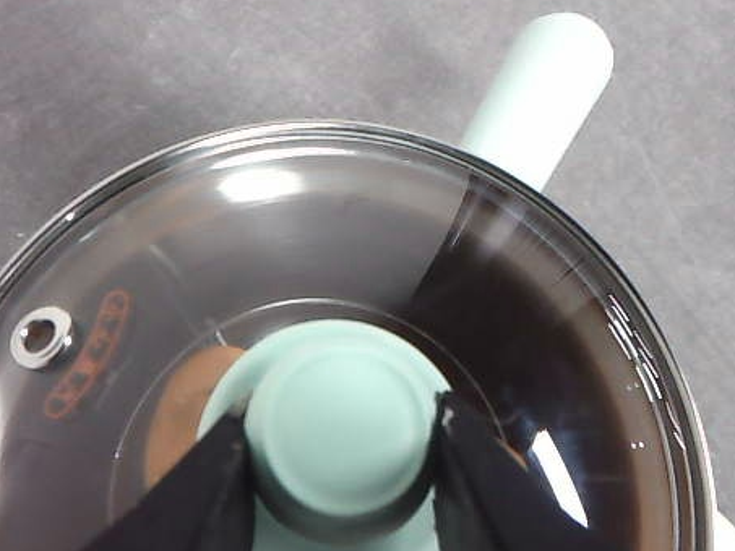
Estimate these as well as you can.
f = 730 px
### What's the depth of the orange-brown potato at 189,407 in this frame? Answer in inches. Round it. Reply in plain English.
Somewhere near 6 inches.

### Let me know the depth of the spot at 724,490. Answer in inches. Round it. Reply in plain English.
That's 12 inches.

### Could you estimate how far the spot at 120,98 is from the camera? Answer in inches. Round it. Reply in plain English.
The camera is 13 inches from the spot at 120,98.

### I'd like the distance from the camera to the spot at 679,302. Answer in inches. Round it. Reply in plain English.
Close to 13 inches.

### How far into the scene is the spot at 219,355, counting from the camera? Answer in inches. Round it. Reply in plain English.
It's roughly 7 inches from the lens.

